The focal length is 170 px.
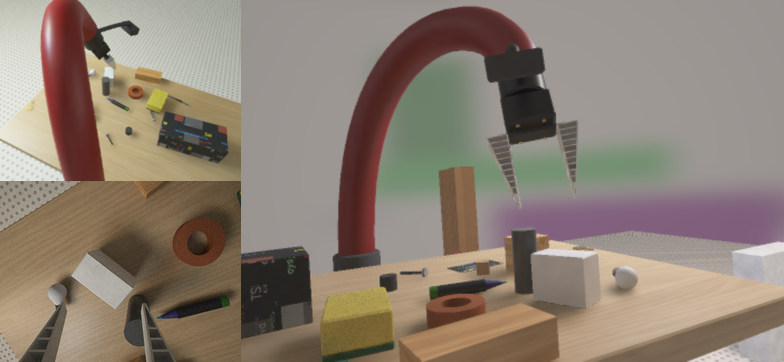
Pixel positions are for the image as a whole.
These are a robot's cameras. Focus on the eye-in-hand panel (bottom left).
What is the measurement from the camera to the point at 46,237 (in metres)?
0.252

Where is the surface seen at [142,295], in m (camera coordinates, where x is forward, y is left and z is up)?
(0.254, -0.033, -0.036)

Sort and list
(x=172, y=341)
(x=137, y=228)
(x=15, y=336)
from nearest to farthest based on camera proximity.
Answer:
1. (x=137, y=228)
2. (x=172, y=341)
3. (x=15, y=336)

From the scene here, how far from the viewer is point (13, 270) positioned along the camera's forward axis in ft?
0.883

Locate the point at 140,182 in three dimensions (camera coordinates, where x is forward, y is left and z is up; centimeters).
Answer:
(19.4, -2.3, 10.4)

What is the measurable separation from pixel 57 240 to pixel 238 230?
25.3 cm

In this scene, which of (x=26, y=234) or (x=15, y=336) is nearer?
(x=26, y=234)

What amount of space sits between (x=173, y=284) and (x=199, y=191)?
12.9cm

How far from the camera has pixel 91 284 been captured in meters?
0.201

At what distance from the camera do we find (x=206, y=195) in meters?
0.218

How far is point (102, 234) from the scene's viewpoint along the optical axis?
0.243 meters

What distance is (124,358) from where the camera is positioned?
28.1cm

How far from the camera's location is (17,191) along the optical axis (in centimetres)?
103.5

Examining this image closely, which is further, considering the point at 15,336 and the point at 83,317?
the point at 15,336

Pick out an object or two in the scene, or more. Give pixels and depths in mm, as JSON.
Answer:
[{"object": "bulb", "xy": [57, 294], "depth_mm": 241}, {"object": "marker", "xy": [197, 307], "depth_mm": 234}, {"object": "cylinder", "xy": [135, 320], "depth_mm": 179}, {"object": "block", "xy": [104, 278], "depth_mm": 198}]

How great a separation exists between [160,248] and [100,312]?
0.136 metres

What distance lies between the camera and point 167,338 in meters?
0.266

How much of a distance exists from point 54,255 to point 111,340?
164 millimetres
